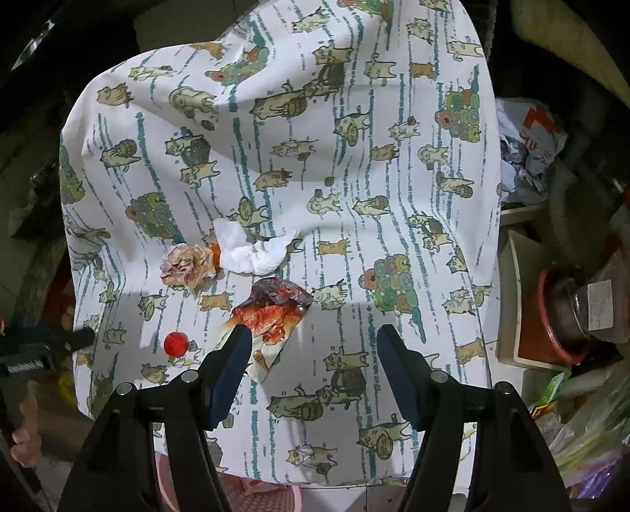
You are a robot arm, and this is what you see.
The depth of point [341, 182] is 291mm.
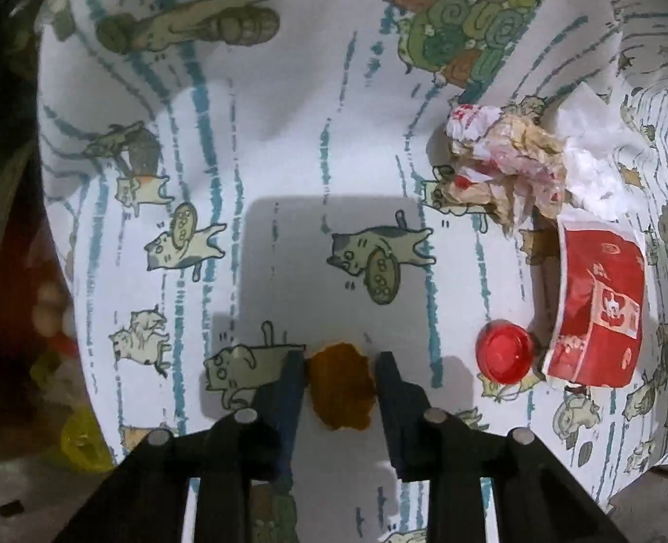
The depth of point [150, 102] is 93mm.
